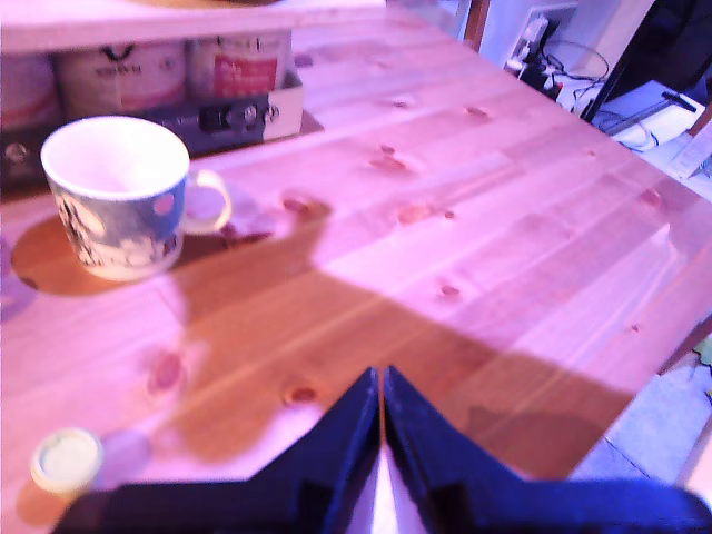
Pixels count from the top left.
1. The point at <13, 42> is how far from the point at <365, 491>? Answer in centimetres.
~33.3 centimetres
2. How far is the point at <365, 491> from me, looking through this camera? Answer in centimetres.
~10.1 centimetres
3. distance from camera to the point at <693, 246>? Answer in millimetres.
~572 millimetres
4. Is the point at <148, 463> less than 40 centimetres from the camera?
Yes
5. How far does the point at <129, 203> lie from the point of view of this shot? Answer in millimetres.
~302 millimetres
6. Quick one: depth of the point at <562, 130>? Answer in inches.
~27.9 inches
